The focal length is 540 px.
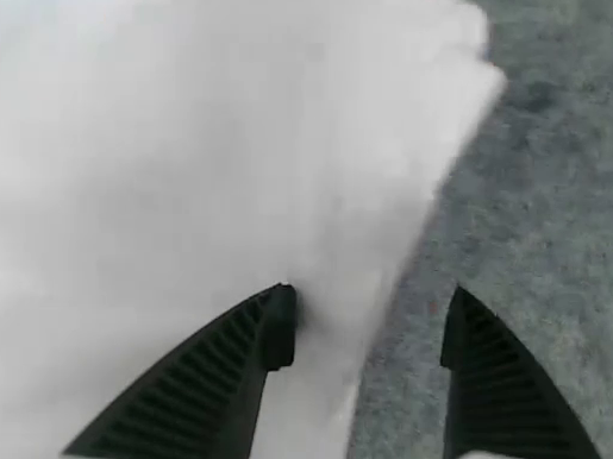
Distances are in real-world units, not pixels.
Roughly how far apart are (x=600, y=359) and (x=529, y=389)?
139 millimetres

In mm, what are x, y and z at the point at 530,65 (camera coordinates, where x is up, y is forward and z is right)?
(66, 209, 90)

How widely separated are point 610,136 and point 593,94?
0.059ft

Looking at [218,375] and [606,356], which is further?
[606,356]

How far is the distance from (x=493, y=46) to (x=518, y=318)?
10.9 centimetres

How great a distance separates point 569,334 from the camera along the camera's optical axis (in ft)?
0.68

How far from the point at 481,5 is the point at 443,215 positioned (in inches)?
3.37

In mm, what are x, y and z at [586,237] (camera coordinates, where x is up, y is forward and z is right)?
(-3, 207, 111)

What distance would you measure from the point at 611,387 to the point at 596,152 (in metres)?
0.09

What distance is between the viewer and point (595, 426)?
207mm

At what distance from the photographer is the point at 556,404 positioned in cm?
8.8

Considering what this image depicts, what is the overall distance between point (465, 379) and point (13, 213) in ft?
0.58

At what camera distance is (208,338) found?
4.25 inches

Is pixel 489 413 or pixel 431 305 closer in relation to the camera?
pixel 489 413

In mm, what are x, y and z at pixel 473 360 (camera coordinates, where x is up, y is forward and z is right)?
(-25, 101, 32)

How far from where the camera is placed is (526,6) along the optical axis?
207mm

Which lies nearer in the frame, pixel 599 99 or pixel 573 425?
pixel 573 425

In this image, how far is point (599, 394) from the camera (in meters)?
0.21

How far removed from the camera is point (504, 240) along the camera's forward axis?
210mm

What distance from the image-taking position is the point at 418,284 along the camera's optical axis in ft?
0.70

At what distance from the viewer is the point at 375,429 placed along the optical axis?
0.705 ft
